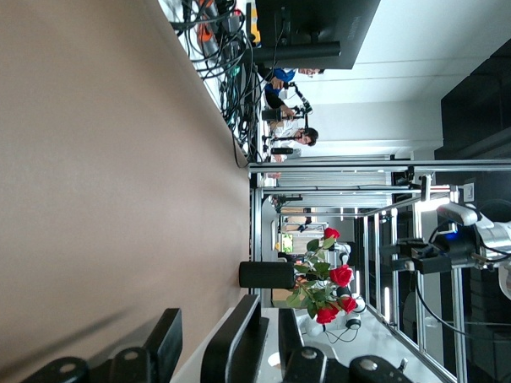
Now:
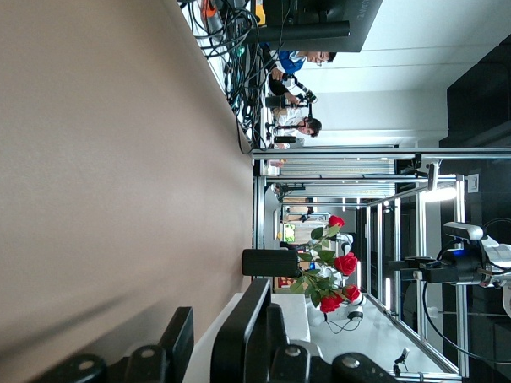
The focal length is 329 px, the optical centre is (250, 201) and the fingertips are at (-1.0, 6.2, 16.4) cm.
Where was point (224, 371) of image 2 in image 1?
out of view
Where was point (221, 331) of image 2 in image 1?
[211, 344]
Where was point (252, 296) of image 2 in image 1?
[241, 310]
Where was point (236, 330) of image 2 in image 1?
[226, 345]
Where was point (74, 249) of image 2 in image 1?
[76, 265]
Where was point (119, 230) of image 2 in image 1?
[118, 246]
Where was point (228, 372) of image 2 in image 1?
out of view
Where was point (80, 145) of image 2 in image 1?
[79, 165]
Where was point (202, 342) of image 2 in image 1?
[195, 354]
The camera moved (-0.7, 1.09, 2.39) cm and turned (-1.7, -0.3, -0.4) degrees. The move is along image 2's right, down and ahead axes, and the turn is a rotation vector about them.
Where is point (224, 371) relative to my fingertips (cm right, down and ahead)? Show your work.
In image 1: out of view, so can't triangulate
Depth by eye ≈ 15.3 cm
Right of the camera = (x - centre x) * depth / focal length = (224 - 250) * 15.3 / 329 = -1.2 cm
Down from the camera = (y - centre y) * depth / focal length = (371 - 201) * 15.3 / 329 = 7.9 cm
Offset = (right, down, depth) - fingertips = (-1.2, 7.9, 15.3) - (-1.0, 6.2, 16.4) = (-0.2, 1.7, -1.1) cm
Between the fingers? maybe
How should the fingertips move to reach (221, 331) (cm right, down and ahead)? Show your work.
In image 1: (211, 344)
Lens distortion: small
Without the rotation = (211, 344) rotated by (1.7, 0.3, 0.4) degrees = (212, 332)
Disparity in x = 212 - 221 = -9 px, too small to triangulate
Depth by eye ≈ 16.2 cm
Right of the camera = (x - centre x) * depth / focal length = (221 - 250) * 16.2 / 329 = -1.4 cm
Down from the camera = (y - centre y) * depth / focal length = (331 - 201) * 16.2 / 329 = 6.4 cm
Offset = (right, down, depth) - fingertips = (-1.4, 6.4, 16.2) - (-1.0, 6.2, 16.4) = (-0.4, 0.2, -0.2) cm
Between the fingers? yes
